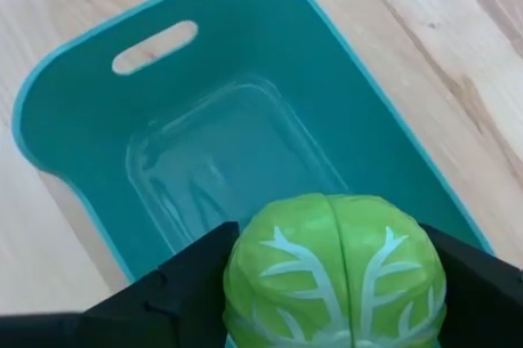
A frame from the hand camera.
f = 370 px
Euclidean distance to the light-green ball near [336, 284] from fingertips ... 3.7 centimeters.
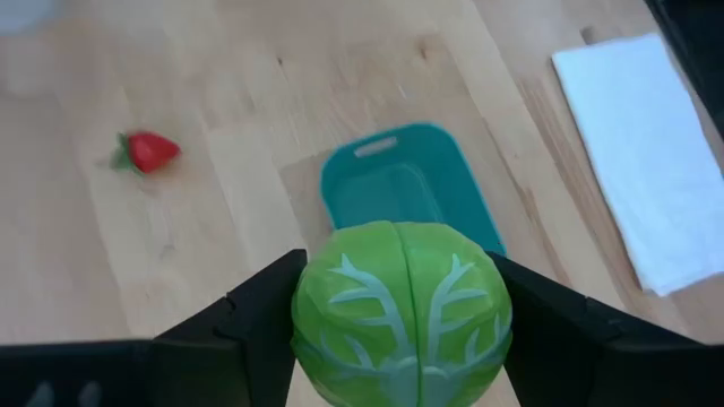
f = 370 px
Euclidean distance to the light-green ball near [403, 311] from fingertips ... 3.9 centimeters.
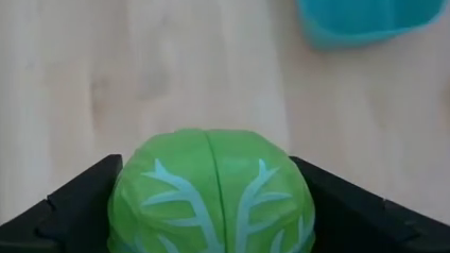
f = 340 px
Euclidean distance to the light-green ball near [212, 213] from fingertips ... 3.9 centimeters.
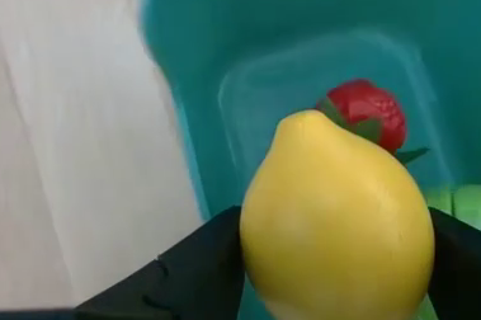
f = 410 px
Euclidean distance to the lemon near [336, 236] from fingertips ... 3.0 centimeters.
